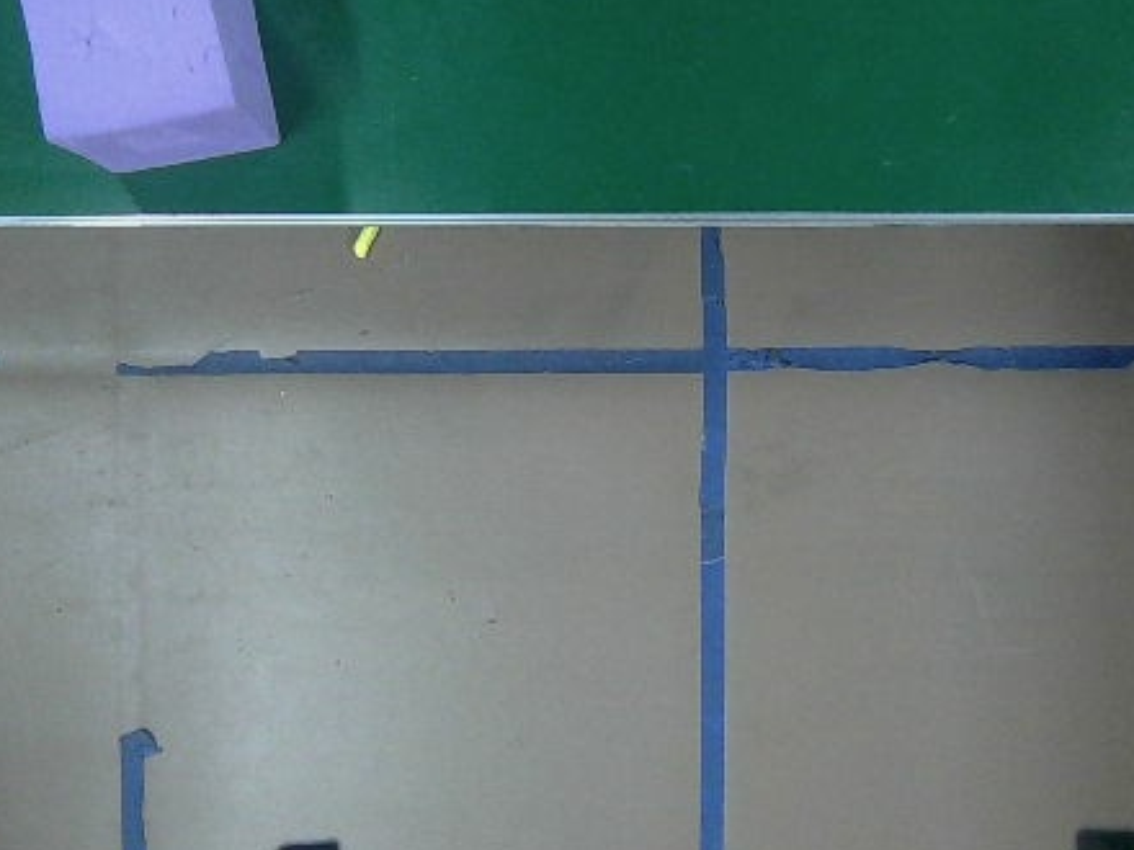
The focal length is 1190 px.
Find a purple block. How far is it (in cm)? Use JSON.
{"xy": [150, 78], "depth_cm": 36.8}
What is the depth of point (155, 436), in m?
0.50
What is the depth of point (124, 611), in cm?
50.5
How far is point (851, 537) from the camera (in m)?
0.50
